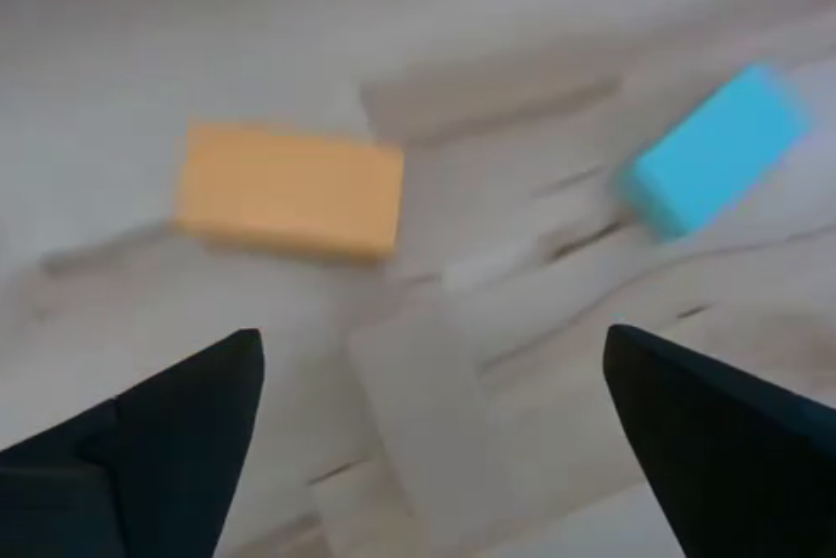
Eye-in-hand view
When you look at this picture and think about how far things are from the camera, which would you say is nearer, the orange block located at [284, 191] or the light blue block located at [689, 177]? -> Pretty sure it's the orange block.
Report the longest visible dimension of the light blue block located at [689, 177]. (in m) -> close to 0.066 metres
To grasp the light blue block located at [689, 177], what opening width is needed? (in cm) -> Around 3.0 centimetres across.
